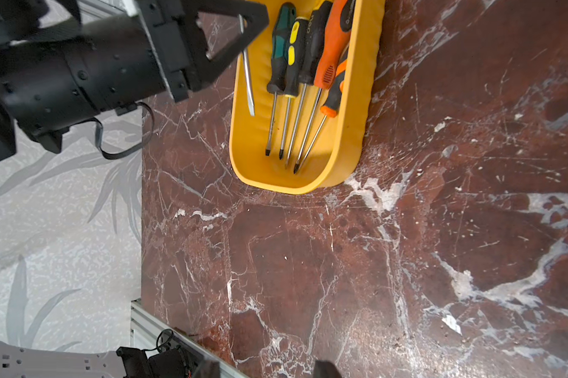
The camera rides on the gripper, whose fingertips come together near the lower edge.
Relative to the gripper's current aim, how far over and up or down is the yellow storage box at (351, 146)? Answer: right 0.083m, up 0.015m
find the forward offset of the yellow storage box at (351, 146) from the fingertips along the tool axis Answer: 0.211m
